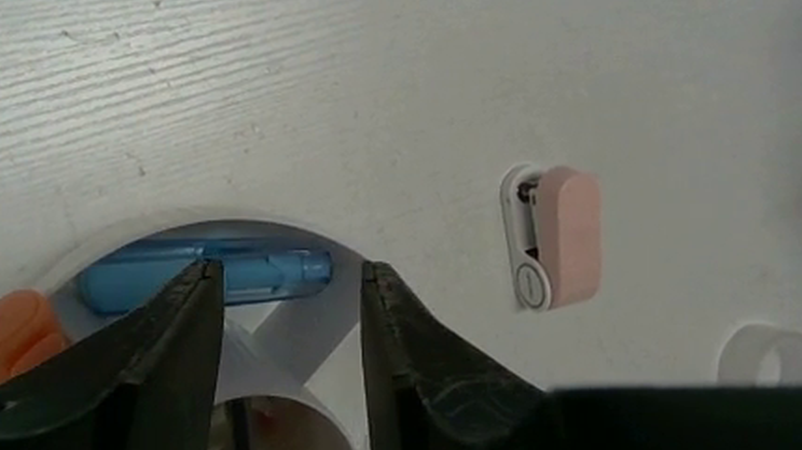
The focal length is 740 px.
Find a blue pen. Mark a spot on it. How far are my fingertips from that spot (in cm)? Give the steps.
Where the fingertips would meet: at (289, 278), depth ≈ 14.9 cm
Blue pen: at (265, 271), depth ≈ 24.7 cm
Forward = object depth - fingertip depth = 24.7 - 14.9 = 9.8 cm
Right of the fingertips ≈ -1.2 cm
Down from the fingertips ≈ 0.9 cm
Total distance = √(forward² + right² + down²) = √(9.8² + (-1.2)² + 0.9²) = 9.9 cm
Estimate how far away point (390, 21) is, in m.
0.321
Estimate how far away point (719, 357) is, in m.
0.386
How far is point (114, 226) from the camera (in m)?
0.288
